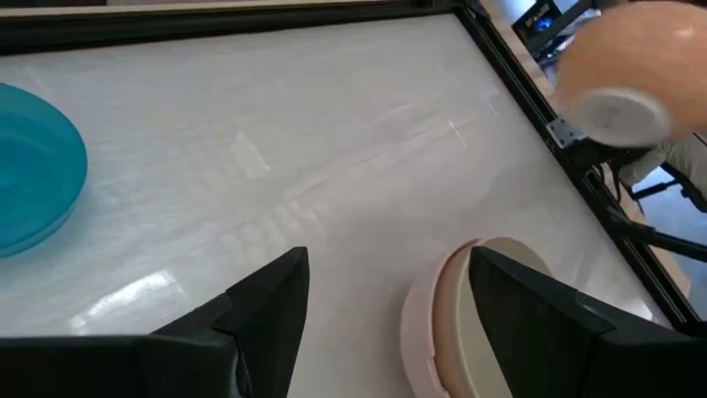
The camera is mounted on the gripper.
Should the end effector go left or right so it's aligned with the cyan bowl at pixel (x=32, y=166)?
Left!
Advance the TCP 30 centimeters along its approach direction: would it remain short of the cyan bowl?
no
